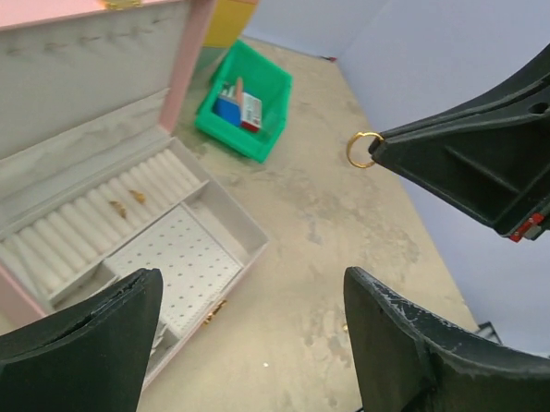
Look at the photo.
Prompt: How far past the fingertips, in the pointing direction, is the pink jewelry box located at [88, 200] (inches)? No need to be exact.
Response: 7

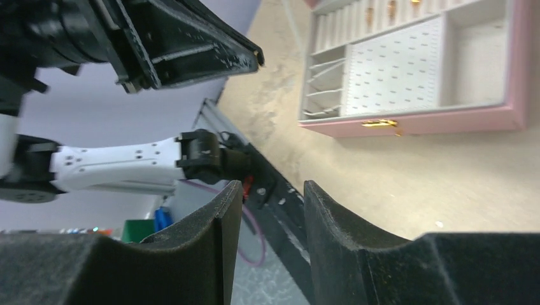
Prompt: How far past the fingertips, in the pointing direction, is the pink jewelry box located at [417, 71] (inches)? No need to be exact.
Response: 6

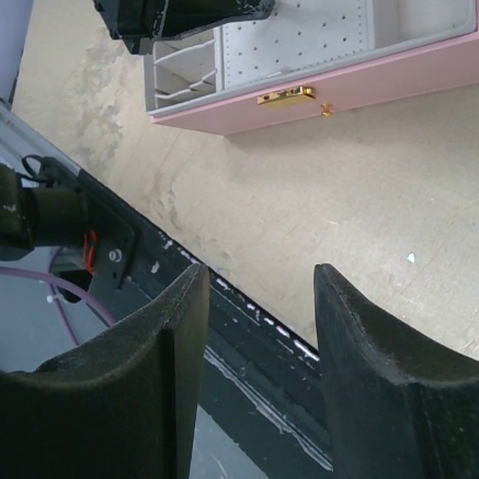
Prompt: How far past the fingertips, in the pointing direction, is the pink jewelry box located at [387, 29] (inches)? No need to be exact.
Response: 6

